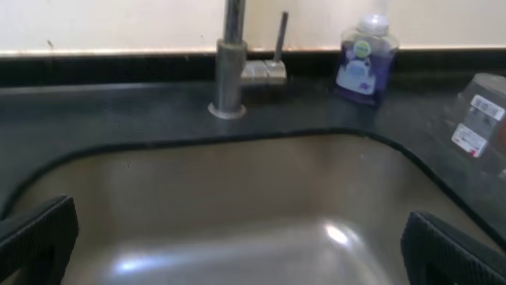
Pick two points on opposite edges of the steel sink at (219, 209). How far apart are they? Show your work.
Physical span ≈ 41.2 cm
Opposite edges: (11, 209), (465, 209)
Apparent span = 465 − 11 = 454 px
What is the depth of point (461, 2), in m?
0.576
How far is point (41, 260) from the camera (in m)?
0.082
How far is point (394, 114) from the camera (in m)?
0.470
